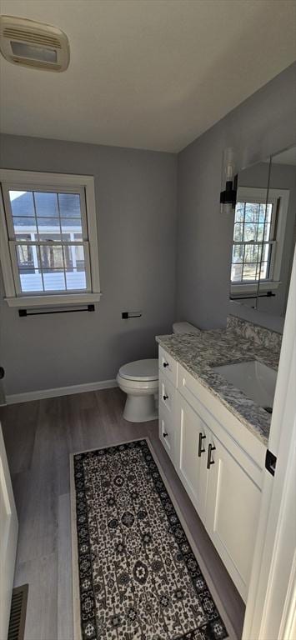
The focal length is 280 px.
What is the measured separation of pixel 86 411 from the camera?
260 centimetres

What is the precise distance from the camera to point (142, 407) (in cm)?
240

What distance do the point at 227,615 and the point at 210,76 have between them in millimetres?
2513

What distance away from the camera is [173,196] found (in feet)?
8.93

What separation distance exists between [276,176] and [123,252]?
5.03ft

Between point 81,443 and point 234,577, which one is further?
point 81,443

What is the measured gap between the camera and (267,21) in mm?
1108

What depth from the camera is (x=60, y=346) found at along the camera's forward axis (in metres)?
2.75

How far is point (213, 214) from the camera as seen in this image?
83.0 inches

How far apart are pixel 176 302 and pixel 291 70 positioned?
1.97 metres

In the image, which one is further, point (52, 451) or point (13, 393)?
point (13, 393)

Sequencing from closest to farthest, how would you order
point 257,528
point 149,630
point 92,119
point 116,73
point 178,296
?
point 257,528 < point 149,630 < point 116,73 < point 92,119 < point 178,296

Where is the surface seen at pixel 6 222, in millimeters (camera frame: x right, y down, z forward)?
(-1200, -829, 2350)

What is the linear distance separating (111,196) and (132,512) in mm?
2449

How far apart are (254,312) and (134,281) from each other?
1363 mm

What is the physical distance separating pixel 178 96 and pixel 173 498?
7.86 ft

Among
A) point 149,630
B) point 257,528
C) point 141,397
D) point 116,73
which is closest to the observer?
point 257,528

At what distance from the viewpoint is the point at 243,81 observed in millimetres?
1484

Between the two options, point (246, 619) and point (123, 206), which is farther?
point (123, 206)

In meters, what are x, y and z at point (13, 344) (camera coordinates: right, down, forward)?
(-1.25, 0.23, 2.58)

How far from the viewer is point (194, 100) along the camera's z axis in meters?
1.68

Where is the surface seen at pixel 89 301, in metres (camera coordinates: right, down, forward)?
(-0.56, -0.18, 2.68)

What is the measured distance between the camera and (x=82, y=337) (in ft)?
9.17
